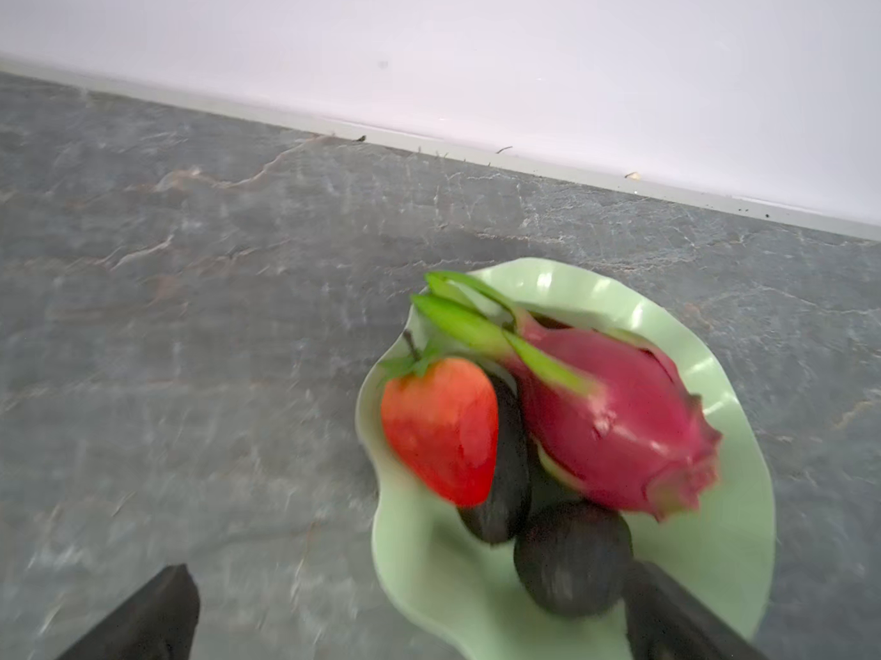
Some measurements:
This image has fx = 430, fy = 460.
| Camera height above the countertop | 0.279 m |
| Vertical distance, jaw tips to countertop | 0.173 m |
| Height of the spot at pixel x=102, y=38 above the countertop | 0.021 m |
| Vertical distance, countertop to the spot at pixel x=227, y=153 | 0.000 m |
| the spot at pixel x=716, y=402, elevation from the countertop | 0.060 m |
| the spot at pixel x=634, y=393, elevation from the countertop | 0.091 m |
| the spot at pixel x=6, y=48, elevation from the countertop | 0.000 m |
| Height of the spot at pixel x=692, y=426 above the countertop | 0.091 m |
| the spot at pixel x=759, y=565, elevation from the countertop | 0.059 m |
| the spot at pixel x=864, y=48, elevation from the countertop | 0.119 m |
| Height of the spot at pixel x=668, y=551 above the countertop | 0.029 m |
